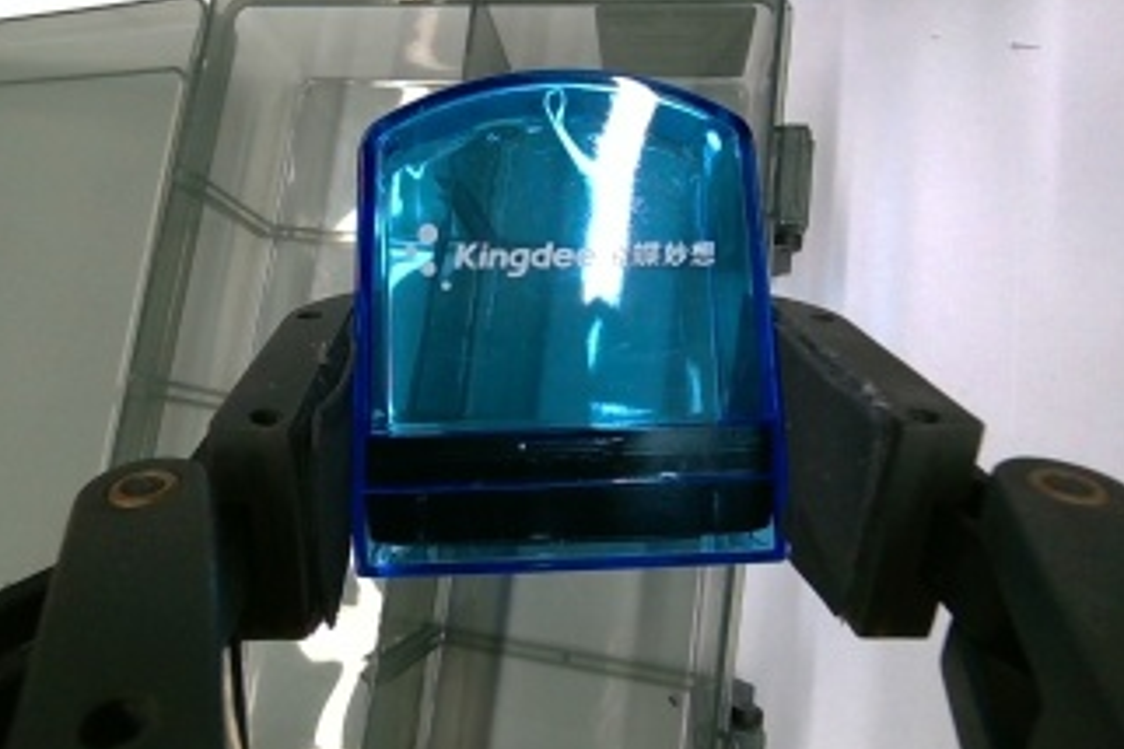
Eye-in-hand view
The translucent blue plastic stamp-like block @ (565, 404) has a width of 5 cm.
